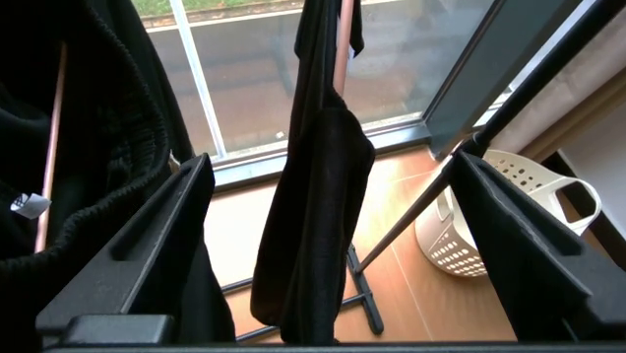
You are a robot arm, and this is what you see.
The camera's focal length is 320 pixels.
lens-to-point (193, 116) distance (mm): 1061
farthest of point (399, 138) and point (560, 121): point (399, 138)
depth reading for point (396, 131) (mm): 1376
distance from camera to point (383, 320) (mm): 1041
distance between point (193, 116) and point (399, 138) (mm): 820
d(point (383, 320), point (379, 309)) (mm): 38
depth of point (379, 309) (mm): 1058
